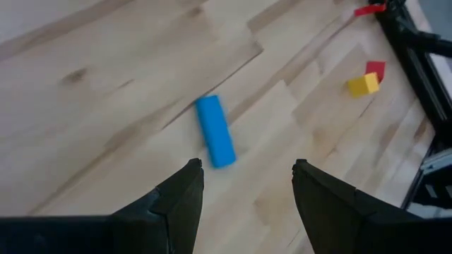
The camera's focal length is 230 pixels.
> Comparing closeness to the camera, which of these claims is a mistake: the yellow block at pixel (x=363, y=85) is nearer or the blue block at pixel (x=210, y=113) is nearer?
the yellow block is nearer
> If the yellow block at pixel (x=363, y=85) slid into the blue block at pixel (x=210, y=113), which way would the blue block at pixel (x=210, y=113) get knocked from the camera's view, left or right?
left
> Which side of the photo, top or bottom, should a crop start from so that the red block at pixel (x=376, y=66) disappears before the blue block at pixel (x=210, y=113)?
top
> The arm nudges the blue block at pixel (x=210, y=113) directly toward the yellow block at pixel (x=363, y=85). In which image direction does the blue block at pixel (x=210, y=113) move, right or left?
right
